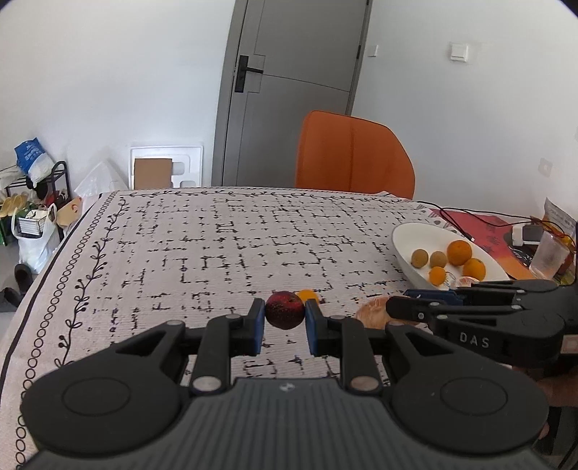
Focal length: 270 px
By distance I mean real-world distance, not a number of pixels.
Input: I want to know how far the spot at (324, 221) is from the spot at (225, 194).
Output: 0.176 meters
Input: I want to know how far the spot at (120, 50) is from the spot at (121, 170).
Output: 0.764 meters
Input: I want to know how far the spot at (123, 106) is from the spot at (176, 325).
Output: 1.672 meters
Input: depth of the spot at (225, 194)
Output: 0.452 meters
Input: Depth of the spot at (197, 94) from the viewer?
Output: 1.339 meters
